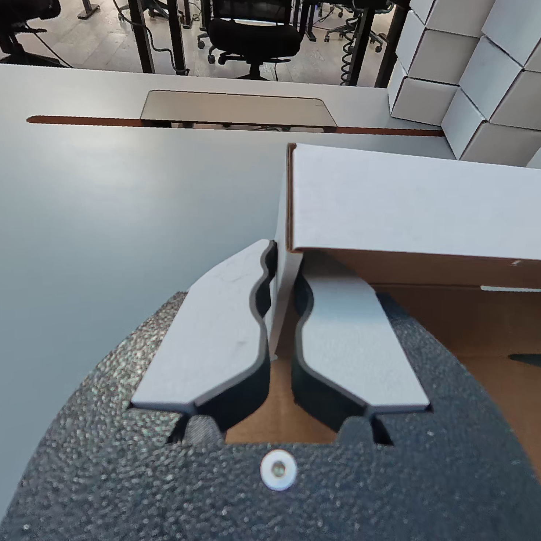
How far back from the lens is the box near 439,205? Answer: 9.7 cm
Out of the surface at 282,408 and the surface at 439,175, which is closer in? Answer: the surface at 439,175
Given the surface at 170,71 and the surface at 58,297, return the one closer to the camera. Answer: the surface at 58,297
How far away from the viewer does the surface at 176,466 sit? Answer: 5.0 cm
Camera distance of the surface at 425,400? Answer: 6.3 cm
